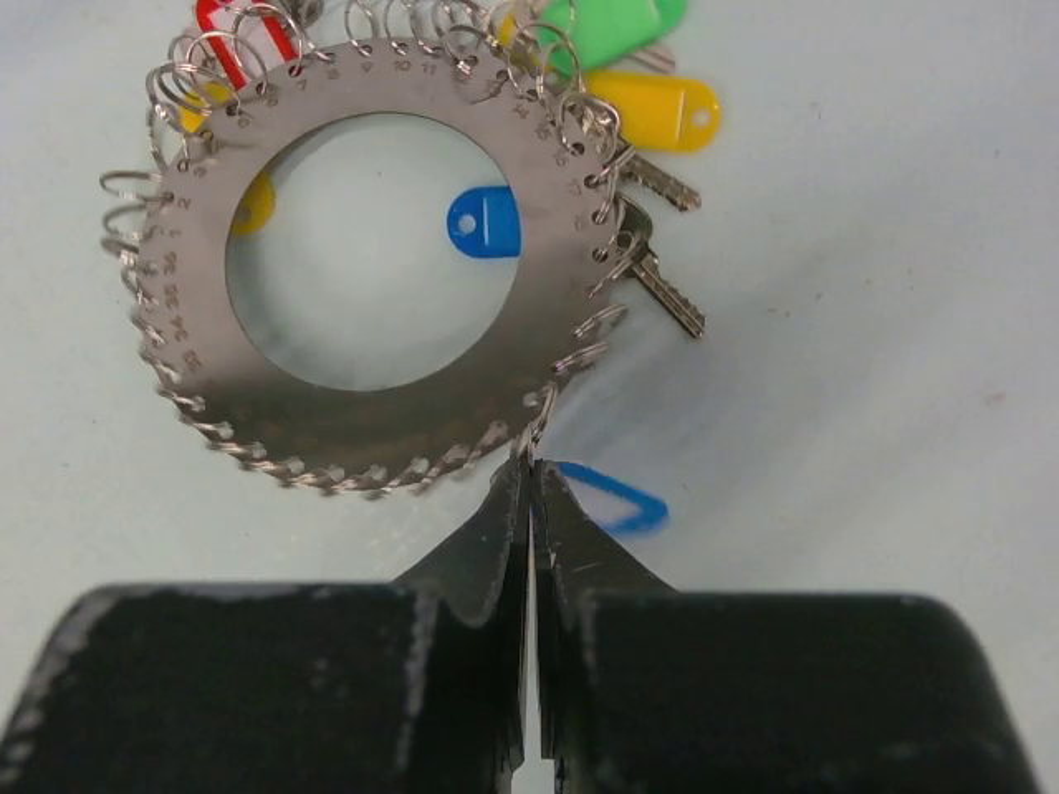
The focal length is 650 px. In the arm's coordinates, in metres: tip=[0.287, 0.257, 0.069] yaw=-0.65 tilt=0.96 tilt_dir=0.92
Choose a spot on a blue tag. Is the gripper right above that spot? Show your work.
Blue tag: at (652, 511)
Going straight down, the gripper lands at: (535, 467)
Offset right in the image ≈ 0.037 m
Offset up in the image ≈ -0.014 m
Image right, in the arm's axes = (cos(yaw), sin(yaw)) = (cos(-0.65), sin(-0.65)) = (0.796, -0.605)
Image up, in the arm's axes = (-sin(yaw), cos(yaw)) = (0.605, 0.796)
Move = offset right * image right + offset up * image up = 0.037 * (0.796, -0.605) + (-0.014) * (0.605, 0.796) = (0.021, -0.034) m
Target = tip + move = (0.287, 0.257) + (0.021, -0.034) = (0.308, 0.223) m
Distance to move = sqrt(0.021^2 + (-0.034)^2) = 0.040 m
Lined up (within 0.02 m)? 0.040 >= 0.02, so no
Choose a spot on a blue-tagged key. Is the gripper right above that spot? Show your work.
Blue-tagged key: at (483, 214)
Going straight down, the gripper lands at: (535, 467)
Offset right in the image ≈ -0.015 m
Offset up in the image ≈ 0.079 m
Image right, in the arm's axes = (cos(yaw), sin(yaw)) = (cos(-0.65), sin(-0.65)) = (0.796, -0.605)
Image up, in the arm's axes = (-sin(yaw), cos(yaw)) = (0.605, 0.796)
Move = offset right * image right + offset up * image up = -0.015 * (0.796, -0.605) + 0.079 * (0.605, 0.796) = (0.036, 0.072) m
Target = tip + move = (0.287, 0.257) + (0.036, 0.072) = (0.323, 0.329) m
Distance to move = sqrt(0.036^2 + 0.072^2) = 0.080 m
Lined up (within 0.02 m)? 0.080 >= 0.02, so no
